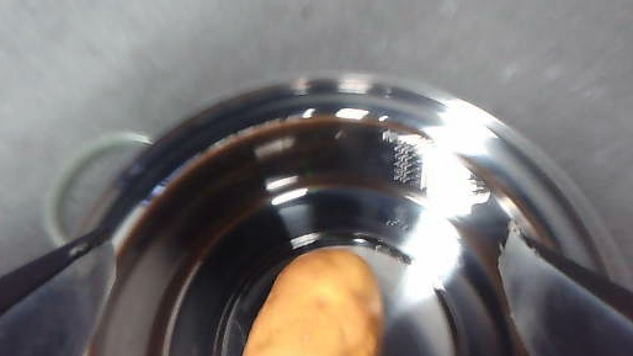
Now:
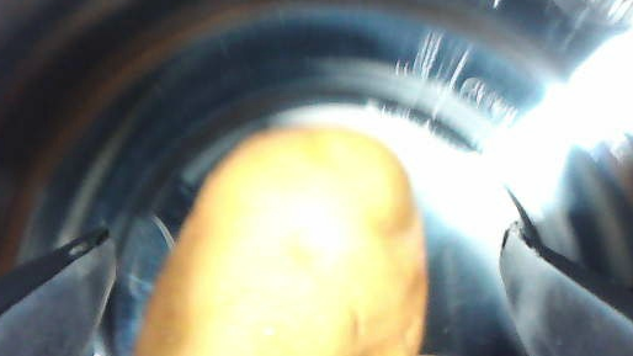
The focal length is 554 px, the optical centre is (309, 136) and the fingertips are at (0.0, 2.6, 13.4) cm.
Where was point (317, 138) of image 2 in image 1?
[329, 253]
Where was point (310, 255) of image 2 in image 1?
[322, 304]
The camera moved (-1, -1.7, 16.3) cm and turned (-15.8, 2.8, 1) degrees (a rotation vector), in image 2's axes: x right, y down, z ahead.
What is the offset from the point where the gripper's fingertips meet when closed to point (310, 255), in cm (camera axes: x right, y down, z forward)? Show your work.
Same point in image 1: (322, 304)
Lens distortion: small
With the camera's turn undone = (322, 304) rotated by (15.8, -2.8, -1) degrees = (296, 146)
Disparity in y = 146 − 255 = -109 px
Pixels from centre = 146 − 136 = 10 px
Depth = (focal length × move down − pixels from centre × move ahead) / disparity = (554 × (-1.7) − 10 × 16.3) / (-109) = (-941.8 − 163) / (-109) = -1104.8 / (-109) = 10.1 cm
Right of the camera = (x − centre x) × depth / focal length = (310 − 309) × 10.1 / 554 = 0.0 cm
Down from the camera = (y − centre y) × depth / focal length = (255 − 136) × 10.1 / 554 = 2.2 cm
Offset = (right, down, depth) − fingertips = (0.0, 2.2, 10.1) − (0.0, 2.6, 13.4) = (0.0, -0.4, -3.3) cm
Between the fingers? maybe
